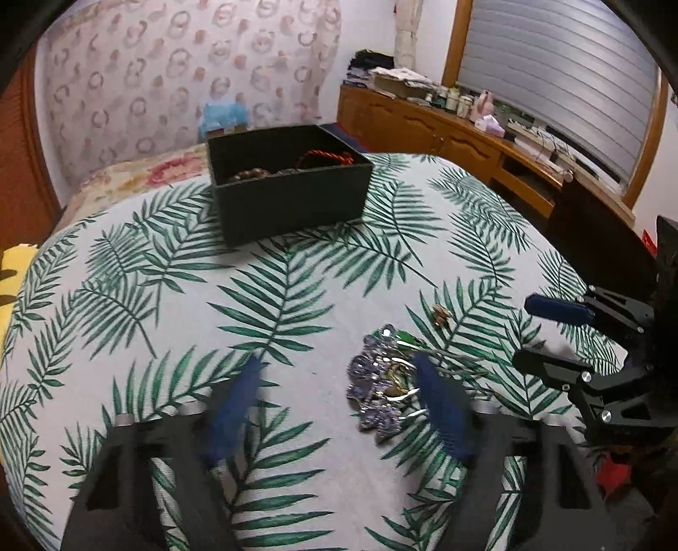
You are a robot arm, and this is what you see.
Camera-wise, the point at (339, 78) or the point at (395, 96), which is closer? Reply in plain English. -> Should be the point at (395, 96).
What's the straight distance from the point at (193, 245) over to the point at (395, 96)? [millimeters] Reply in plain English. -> I'd say 1795 millimeters.
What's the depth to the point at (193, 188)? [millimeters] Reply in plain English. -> Maybe 246 millimeters.
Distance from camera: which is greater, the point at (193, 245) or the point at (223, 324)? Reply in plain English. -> The point at (193, 245), by depth.
